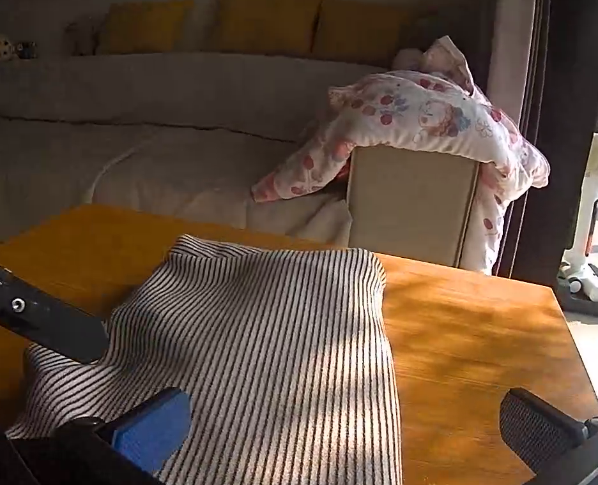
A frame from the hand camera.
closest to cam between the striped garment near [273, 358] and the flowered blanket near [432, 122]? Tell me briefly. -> The nearer one is the striped garment.
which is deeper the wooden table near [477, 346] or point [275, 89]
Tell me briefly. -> That's point [275, 89].
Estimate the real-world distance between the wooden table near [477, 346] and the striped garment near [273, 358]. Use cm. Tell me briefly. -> I'd say 18.9 cm.
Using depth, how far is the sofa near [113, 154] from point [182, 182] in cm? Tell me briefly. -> Somewhere around 27.5 cm.
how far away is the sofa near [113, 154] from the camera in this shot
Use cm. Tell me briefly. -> 117.0 cm or so.
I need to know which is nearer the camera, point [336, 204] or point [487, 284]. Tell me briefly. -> Point [487, 284] sits closer.
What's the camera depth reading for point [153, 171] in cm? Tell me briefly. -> Roughly 109.4 cm.
